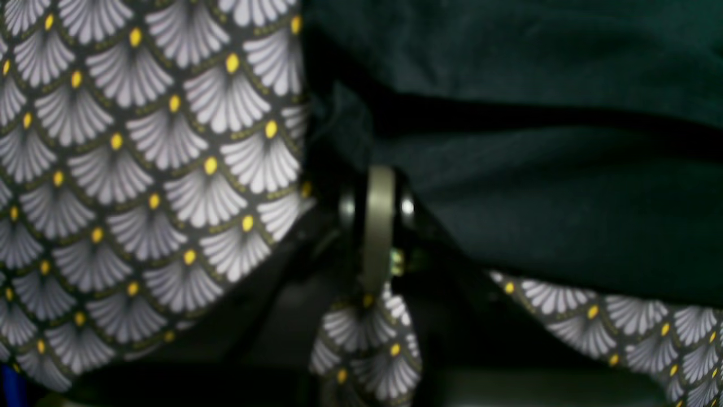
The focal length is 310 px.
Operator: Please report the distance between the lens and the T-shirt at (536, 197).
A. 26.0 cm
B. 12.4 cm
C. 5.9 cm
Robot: B
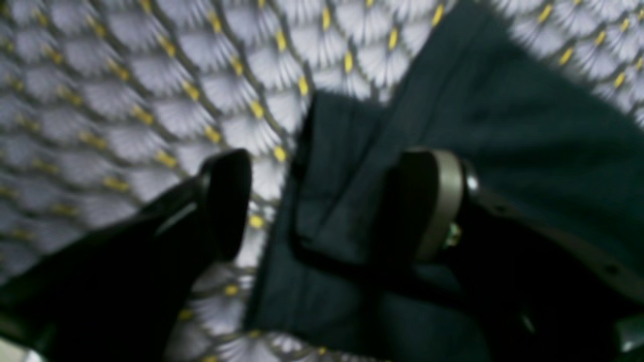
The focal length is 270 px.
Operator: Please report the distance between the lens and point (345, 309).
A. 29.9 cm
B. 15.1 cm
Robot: B
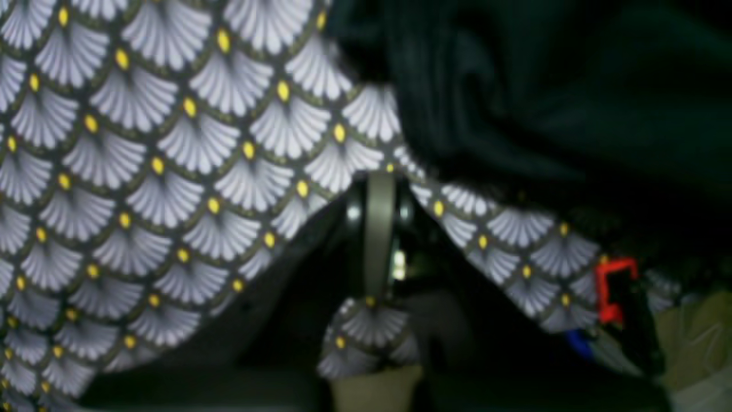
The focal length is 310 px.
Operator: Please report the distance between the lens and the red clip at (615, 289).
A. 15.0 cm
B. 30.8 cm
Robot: A
